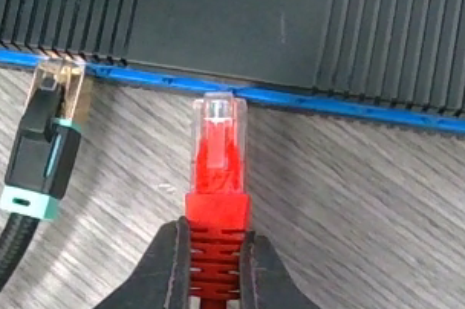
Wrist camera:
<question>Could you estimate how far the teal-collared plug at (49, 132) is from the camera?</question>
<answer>0.146 m</answer>
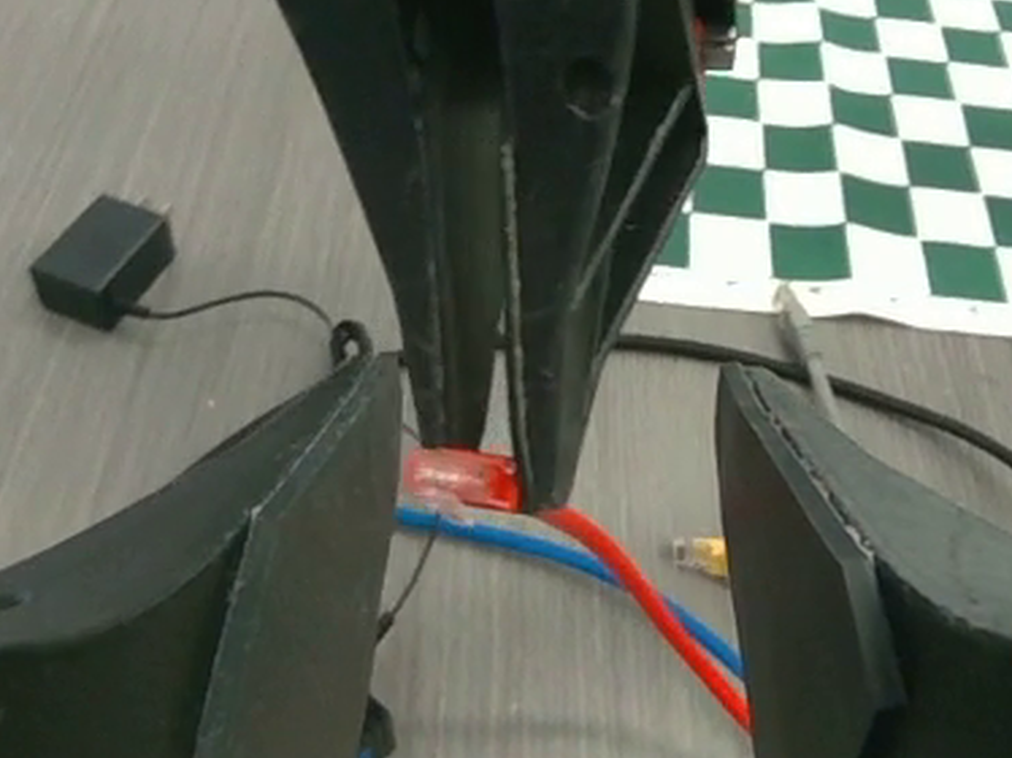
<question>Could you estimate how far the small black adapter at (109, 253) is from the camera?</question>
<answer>0.478 m</answer>
